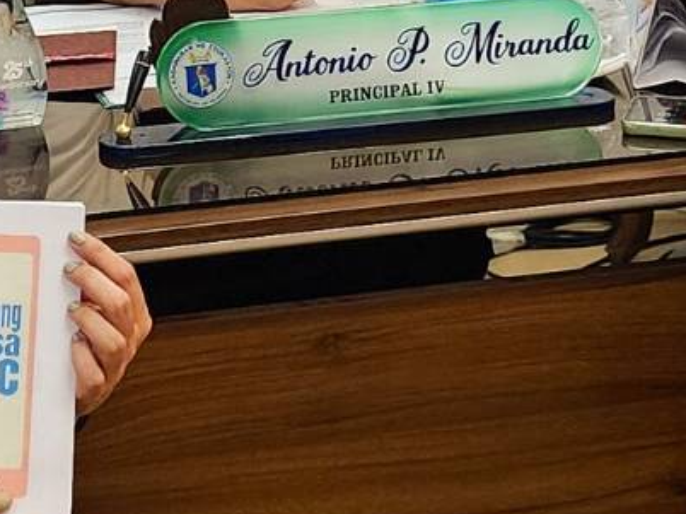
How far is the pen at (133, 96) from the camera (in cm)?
190.5
